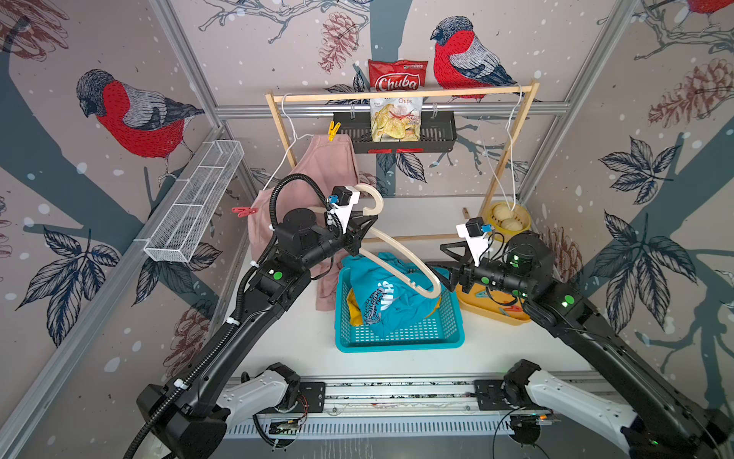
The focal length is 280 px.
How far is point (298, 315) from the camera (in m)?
0.890
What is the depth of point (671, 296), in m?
0.655
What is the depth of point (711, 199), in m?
0.572
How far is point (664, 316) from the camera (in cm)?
67.0
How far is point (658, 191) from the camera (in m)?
0.676
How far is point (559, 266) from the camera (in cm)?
105.0
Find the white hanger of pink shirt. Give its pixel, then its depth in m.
(297, 136), 0.683 m
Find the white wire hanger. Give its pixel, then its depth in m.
(520, 90), 0.623 m
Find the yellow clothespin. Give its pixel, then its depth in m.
(333, 129), 0.783 m
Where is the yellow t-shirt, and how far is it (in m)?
(354, 305), 0.854 m
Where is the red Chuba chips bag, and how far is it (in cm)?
(393, 120), 87.1 cm
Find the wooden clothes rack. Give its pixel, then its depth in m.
(273, 98), 0.612 m
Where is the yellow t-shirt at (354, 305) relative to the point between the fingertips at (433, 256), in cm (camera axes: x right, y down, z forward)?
-19.6, 17.8, 21.5
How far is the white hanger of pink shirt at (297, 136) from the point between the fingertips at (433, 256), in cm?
43.7
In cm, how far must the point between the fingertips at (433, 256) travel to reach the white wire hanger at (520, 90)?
42.2
